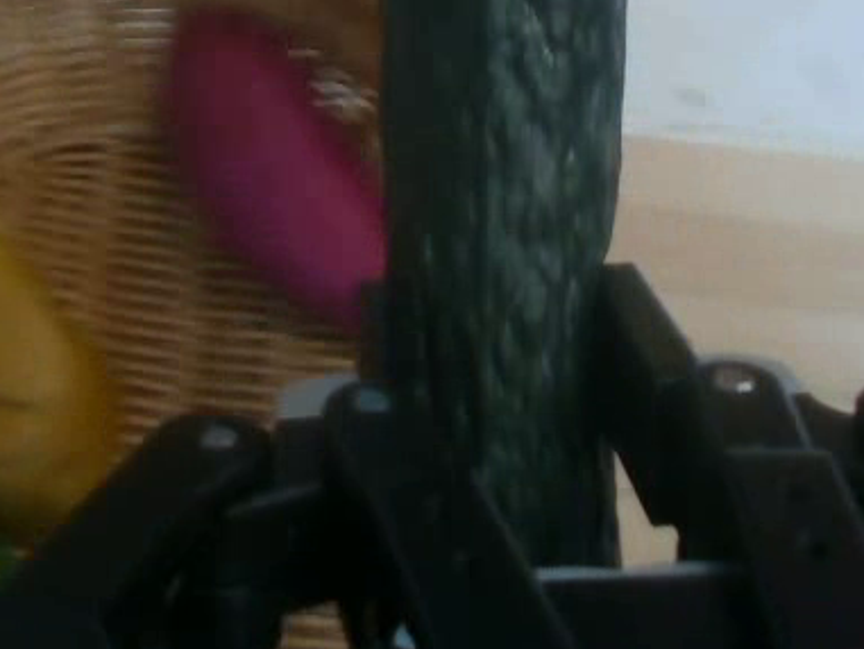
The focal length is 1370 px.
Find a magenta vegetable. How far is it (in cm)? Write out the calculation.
Location: (284, 187)
Edges: (207, 214), (339, 125)
Apparent span = √((339 − 207)² + (214 − 125)²) = 159 px
Physical span ≈ 4.3 cm
Depth = focal length × physical span / apparent span = 1370 × 4.3 / 159 = 37.1 cm
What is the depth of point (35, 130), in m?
0.40
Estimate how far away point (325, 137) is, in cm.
36.1
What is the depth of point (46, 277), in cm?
38.6
